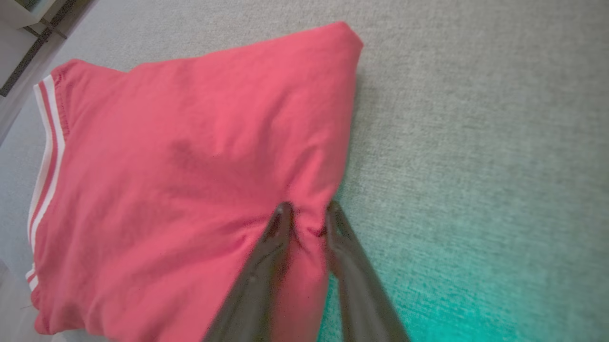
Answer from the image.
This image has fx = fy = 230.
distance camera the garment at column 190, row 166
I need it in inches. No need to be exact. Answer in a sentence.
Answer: The distance between the lens and the garment at column 190, row 166 is 4 inches.
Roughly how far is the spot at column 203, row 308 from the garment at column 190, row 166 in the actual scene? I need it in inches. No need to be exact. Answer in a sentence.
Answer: The distance separating the spot at column 203, row 308 and the garment at column 190, row 166 is roughly 2 inches.
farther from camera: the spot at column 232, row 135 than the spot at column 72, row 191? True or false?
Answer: false
